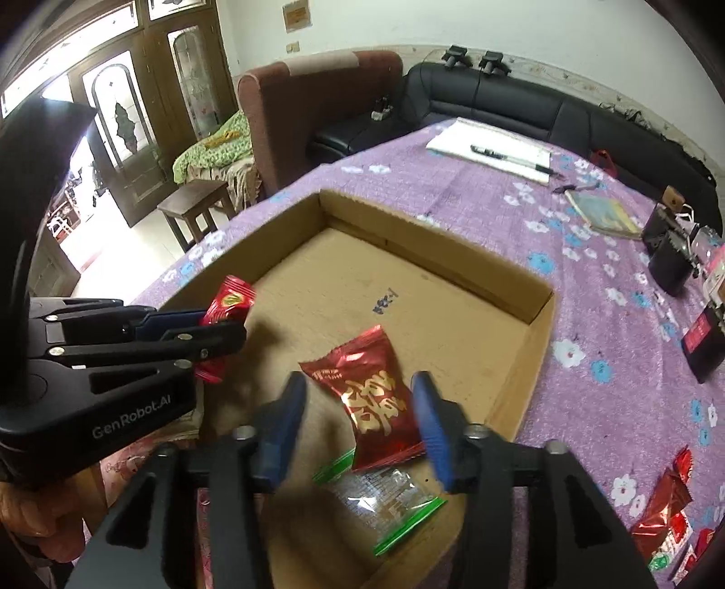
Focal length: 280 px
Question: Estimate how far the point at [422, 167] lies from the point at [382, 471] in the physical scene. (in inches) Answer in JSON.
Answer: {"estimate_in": 12.9}

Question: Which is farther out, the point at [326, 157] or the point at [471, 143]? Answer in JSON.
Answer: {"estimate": "point at [326, 157]"}

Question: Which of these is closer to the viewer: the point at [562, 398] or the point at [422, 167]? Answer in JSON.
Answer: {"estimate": "point at [562, 398]"}

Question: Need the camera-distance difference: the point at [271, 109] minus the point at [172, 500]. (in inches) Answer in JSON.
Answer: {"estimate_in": 33.7}

